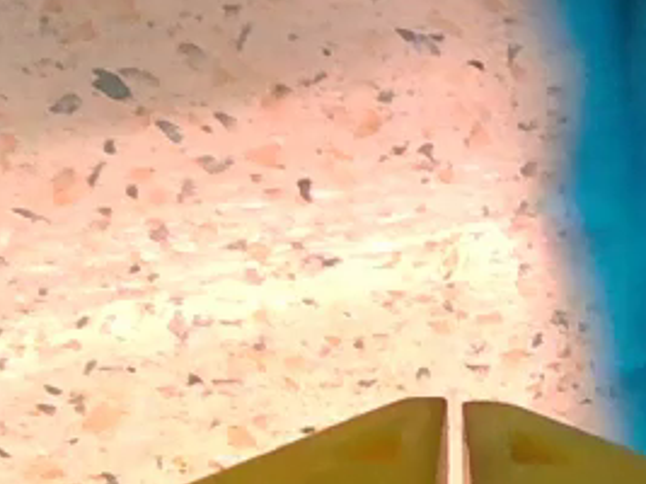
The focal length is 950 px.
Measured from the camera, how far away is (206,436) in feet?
0.484

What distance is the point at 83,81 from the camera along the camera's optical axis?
11.9 centimetres

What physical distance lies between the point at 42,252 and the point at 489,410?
6.8 centimetres

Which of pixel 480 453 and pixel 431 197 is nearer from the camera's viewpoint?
pixel 480 453

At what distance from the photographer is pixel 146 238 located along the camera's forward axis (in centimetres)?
13.1

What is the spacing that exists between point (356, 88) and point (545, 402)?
2.59 inches

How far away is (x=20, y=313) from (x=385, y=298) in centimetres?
5.0

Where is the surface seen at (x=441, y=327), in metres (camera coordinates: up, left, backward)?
(-0.013, -0.018, -0.147)

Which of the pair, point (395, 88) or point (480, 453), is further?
point (395, 88)

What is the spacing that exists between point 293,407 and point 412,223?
0.034 m

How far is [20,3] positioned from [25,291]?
3.9 cm

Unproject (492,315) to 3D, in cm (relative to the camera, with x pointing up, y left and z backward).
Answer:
(-1.1, -2.7, -14.8)

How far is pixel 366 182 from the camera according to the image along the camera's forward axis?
13.3 centimetres

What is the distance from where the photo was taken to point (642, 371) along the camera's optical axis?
0.147 metres

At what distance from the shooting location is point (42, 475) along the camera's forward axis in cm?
14.5

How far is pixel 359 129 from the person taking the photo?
0.129 metres

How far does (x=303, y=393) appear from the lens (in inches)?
5.81

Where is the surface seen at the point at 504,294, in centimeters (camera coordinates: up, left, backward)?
(-0.8, -2.8, -14.6)

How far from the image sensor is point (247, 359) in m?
0.143

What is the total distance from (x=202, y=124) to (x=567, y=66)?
0.169 ft

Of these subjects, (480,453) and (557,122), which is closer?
(480,453)
